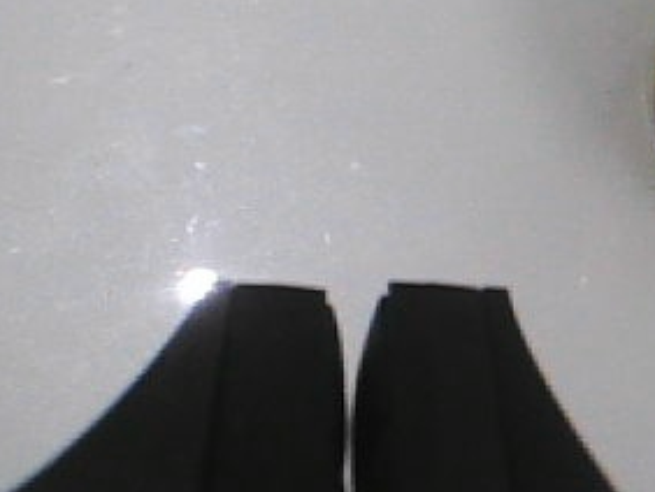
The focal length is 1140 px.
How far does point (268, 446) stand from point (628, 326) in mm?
305

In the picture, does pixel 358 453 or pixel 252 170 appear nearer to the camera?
pixel 358 453

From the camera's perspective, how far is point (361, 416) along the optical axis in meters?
0.109

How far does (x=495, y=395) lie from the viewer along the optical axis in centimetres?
9.8

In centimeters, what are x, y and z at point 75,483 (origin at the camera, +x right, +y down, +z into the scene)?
(-1.8, 1.6, 8.3)

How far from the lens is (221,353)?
10.2 centimetres

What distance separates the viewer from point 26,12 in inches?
16.94

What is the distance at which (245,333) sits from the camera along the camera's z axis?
106mm

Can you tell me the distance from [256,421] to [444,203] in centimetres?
31.0

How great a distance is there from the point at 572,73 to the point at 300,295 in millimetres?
349

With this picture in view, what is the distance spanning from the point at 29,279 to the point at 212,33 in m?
0.123

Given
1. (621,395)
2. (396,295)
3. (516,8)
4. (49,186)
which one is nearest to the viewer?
(396,295)

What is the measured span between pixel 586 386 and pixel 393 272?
7.1 cm

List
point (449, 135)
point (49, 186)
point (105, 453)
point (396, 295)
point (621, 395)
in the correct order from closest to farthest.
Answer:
point (105, 453) < point (396, 295) < point (621, 395) < point (49, 186) < point (449, 135)

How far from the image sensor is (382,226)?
392mm

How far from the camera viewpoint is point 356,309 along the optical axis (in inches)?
14.70

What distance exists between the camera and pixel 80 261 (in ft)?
1.228

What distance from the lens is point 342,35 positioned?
17.34 inches

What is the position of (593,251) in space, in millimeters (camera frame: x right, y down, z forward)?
(92, 2, 394)

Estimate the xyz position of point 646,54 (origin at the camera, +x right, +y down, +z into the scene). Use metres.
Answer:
(0.128, -0.076, 0.449)

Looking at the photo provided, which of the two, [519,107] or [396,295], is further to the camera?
[519,107]

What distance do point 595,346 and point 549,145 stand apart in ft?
0.273

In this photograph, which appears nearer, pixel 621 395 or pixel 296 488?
pixel 296 488
